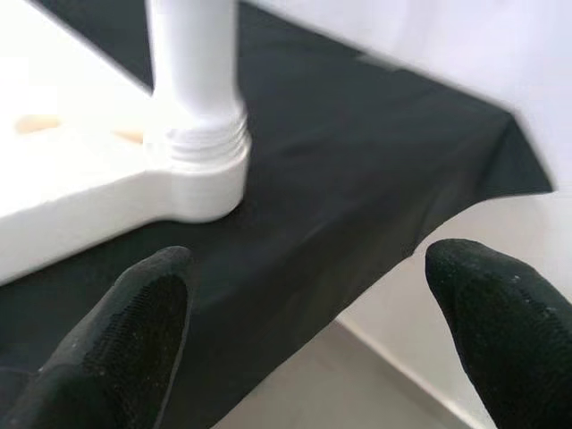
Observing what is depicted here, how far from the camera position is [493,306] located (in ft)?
0.237

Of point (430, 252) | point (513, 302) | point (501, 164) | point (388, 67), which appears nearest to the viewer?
point (513, 302)

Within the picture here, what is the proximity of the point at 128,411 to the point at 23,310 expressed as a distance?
0.123 meters

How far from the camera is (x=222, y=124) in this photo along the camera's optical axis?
0.172 metres

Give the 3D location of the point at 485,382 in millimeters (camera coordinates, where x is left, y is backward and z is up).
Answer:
(-40, -75, -34)

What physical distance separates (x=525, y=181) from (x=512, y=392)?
1.273ft

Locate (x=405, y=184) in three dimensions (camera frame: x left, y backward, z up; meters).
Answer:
(-0.082, -0.262, 0.024)

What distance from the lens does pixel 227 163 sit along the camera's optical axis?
0.181 m

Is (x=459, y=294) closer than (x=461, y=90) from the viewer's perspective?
Yes

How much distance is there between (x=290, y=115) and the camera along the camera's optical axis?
307mm

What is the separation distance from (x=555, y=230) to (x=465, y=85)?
0.689 feet

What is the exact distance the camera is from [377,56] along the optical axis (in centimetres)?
45.6

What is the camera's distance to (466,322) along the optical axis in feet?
0.263

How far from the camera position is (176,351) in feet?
0.274

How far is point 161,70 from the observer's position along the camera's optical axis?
0.167m

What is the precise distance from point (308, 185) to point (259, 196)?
0.036m

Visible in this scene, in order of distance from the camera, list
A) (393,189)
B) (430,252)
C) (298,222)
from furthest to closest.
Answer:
1. (393,189)
2. (298,222)
3. (430,252)

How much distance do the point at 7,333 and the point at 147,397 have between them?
11.5 centimetres

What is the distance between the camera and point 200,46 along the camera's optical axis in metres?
0.153

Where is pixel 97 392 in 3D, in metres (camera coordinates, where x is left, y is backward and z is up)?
(0.030, -0.056, -0.027)

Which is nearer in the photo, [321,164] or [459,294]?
[459,294]

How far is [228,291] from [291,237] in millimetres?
50
